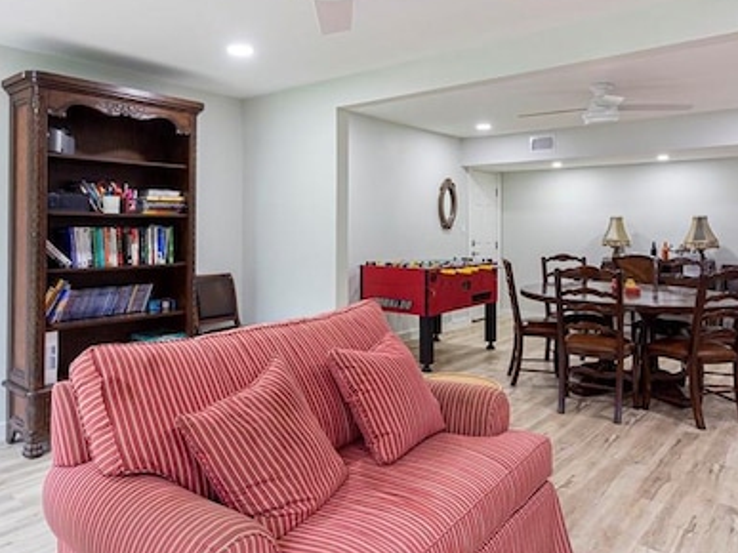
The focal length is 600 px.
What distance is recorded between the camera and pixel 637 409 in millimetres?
4181

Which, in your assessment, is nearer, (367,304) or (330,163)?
(367,304)

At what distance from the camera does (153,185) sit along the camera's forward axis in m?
4.09

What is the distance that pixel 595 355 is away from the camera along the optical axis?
156 inches

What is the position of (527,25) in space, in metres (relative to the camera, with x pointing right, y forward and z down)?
(0.83, 3.19, -1.34)

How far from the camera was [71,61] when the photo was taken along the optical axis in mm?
3577

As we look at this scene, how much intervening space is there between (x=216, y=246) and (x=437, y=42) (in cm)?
226

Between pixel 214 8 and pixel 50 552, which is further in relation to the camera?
pixel 214 8

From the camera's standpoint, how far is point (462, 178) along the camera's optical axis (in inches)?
288

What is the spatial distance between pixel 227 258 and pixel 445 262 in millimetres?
2267

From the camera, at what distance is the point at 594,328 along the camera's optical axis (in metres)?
4.05

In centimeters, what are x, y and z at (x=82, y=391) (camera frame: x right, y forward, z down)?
(-77, 156, 31)

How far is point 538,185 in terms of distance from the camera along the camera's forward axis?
8.08 metres

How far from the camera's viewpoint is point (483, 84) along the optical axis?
3.65 m

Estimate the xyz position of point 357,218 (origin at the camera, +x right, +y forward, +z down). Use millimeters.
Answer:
(-122, 5649, -558)

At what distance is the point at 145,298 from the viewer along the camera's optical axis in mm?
3792

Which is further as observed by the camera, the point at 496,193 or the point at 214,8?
the point at 496,193

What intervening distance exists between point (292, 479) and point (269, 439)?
120 mm

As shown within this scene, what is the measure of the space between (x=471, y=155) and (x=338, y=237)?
11.1ft

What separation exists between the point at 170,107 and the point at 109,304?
1.28 meters

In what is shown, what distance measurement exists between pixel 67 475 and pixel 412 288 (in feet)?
11.7

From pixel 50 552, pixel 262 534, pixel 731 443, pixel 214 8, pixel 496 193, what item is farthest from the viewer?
pixel 496 193

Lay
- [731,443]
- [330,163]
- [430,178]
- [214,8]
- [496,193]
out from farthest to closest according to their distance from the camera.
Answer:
[496,193] > [430,178] > [330,163] > [731,443] > [214,8]
